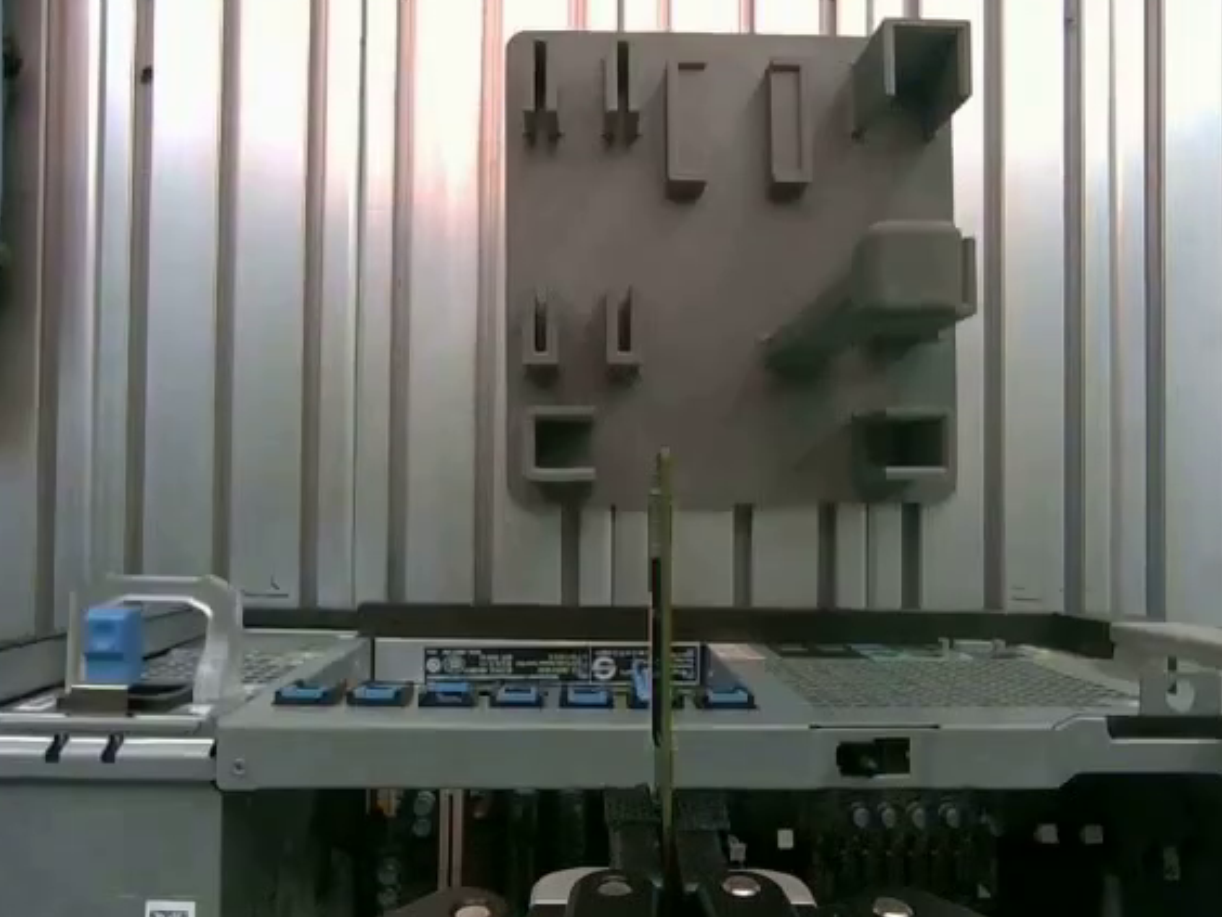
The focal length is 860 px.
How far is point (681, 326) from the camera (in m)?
0.390
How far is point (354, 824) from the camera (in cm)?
34.4
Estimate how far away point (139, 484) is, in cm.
38.4
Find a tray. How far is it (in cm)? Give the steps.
Location: (729, 272)
Edge pixels: (739, 36), (741, 507)
Span in the image = sqrt((741 - 739)^2 + (507 - 36)^2) = 471 px
Actual span: about 21.7 cm
Depth = focal length * actual span / span in the image = 860 * 21.7 / 471 = 39.6 cm
